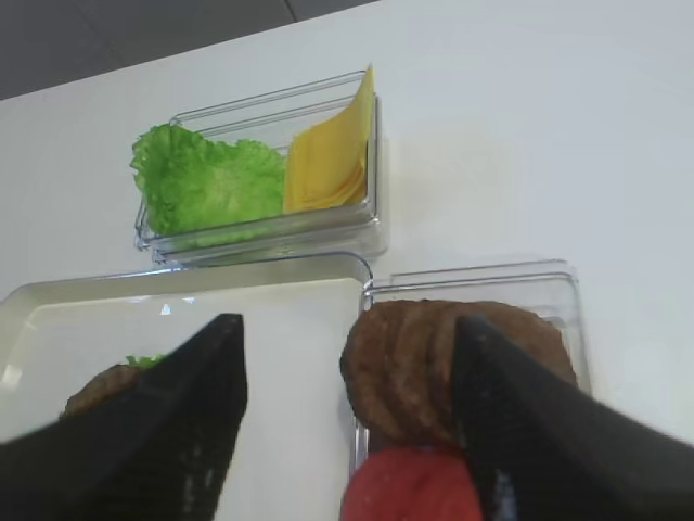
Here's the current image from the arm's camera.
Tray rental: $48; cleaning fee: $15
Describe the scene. Clear containers sit on a white surface, holding green leafy pieces, yellow sheets, brown patty-like pieces and something red. A pale tray on the left holds another brown piece with a bit of green beside it. Two dark, blurry gripper fingers reach in from the bottom.
Depth estimate for the spot seen at column 103, row 384, please. 38.4 cm
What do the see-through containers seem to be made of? Clear plastic
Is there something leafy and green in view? Yes, there is something leafy and green in one of the containers.
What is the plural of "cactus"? Cacti or cactuses
From this vantage point, how far off is the surface at column 487, row 134? 44.8 cm
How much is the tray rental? The tray rental is $48.
